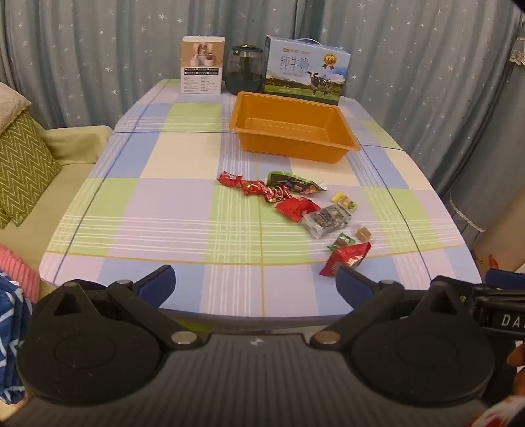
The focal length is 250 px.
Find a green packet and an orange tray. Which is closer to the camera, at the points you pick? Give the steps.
Green packet: at (298, 184), depth ≈ 42.6 cm
Orange tray: at (268, 123), depth ≈ 61.0 cm
Depths: 42.6 < 61.0
Answer: green packet
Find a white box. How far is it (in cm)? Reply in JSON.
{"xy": [201, 54], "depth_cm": 63.6}
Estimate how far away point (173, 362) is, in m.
0.048
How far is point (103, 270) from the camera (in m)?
0.285
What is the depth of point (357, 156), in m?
0.565
